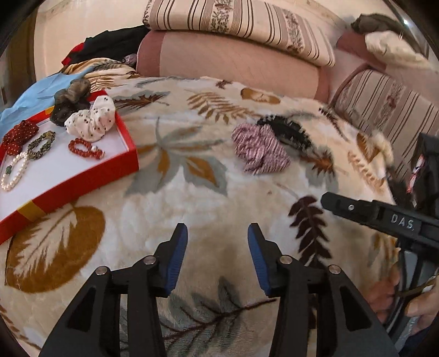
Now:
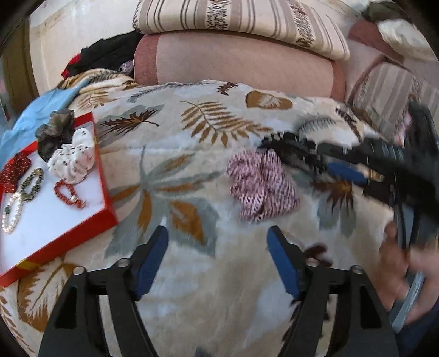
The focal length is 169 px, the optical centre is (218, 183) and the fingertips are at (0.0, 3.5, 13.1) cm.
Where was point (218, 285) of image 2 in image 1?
[233, 217]
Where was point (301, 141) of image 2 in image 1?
[289, 123]
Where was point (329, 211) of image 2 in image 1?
[314, 175]
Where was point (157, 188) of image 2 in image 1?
[173, 147]
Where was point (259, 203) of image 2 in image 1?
[260, 158]
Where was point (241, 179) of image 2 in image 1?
[245, 141]
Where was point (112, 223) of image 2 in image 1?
[134, 169]
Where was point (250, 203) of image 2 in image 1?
[253, 156]
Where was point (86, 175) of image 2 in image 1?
[103, 135]
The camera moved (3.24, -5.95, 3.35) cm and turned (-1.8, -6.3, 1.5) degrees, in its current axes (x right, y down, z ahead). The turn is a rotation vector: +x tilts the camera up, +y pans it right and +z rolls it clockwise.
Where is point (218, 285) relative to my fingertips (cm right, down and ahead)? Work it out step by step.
Match in image 1: (233, 217)
Lens distortion: too large to triangulate
Estimated depth ≈ 12.5 cm
Right of the camera ≈ 0.0 cm
Down from the camera ≈ 8.6 cm
From the fingertips = (right, down, depth) − fingertips = (0.0, 8.6, 12.5) − (0.0, 3.5, 13.1) = (0.0, 5.1, -0.6) cm
Is that point where the fingertips would close? no
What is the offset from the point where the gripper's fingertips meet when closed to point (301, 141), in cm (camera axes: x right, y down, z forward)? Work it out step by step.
Match in image 1: (289, 123)
Lens distortion: too large to triangulate
Estimated depth ≈ 22.0 cm
Right of the camera ≈ 12.1 cm
Down from the camera ≈ -6.1 cm
From the fingertips = (right, down, depth) − fingertips = (12.1, -6.1, 22.0) − (0.0, 3.5, 13.1) = (12.1, -9.6, 8.9) cm
Is that point where the fingertips would close? no
